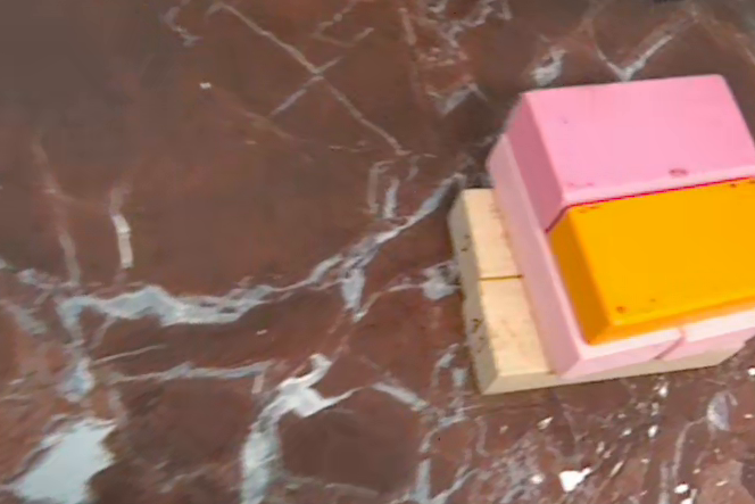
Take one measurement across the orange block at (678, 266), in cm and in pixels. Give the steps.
Real span ≈ 3.0 cm
Endpoints: (661, 191), (691, 320)
Apparent span = √((691 - 661)² + (320 - 191)²) = 132 px
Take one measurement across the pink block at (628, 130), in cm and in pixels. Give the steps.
Real span ≈ 2.8 cm
Endpoints: (616, 83), (644, 193)
Apparent span = √((644 - 616)² + (193 - 83)²) = 114 px
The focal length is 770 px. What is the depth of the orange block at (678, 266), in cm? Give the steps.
Distance from the camera = focal length × real span / apparent span = 770 × 3.0 / 132 = 17.5 cm
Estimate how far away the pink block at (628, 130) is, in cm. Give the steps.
Distance from the camera = focal length × real span / apparent span = 770 × 2.8 / 114 = 18.9 cm
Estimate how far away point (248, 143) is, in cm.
20.6
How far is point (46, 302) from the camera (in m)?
0.18
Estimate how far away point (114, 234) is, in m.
0.19
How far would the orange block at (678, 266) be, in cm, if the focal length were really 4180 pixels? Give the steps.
Distance from the camera = focal length × real span / apparent span = 4180 × 3.0 / 132 = 95.0 cm
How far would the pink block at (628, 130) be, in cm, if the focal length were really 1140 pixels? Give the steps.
Distance from the camera = focal length × real span / apparent span = 1140 × 2.8 / 114 = 28.0 cm
